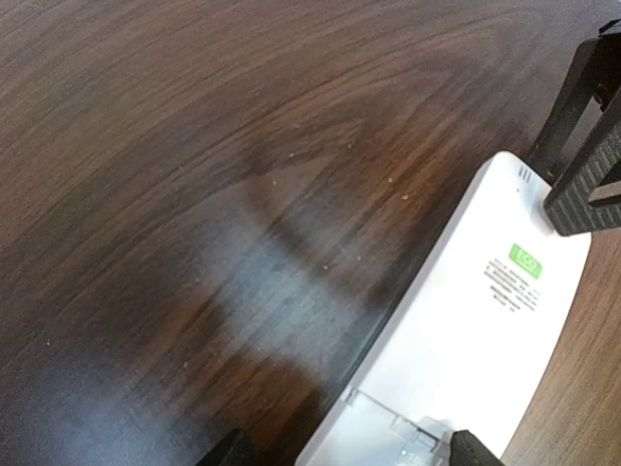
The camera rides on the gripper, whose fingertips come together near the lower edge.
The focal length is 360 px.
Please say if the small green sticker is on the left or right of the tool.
right
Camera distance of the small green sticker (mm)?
110 millimetres
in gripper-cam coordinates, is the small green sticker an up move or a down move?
up
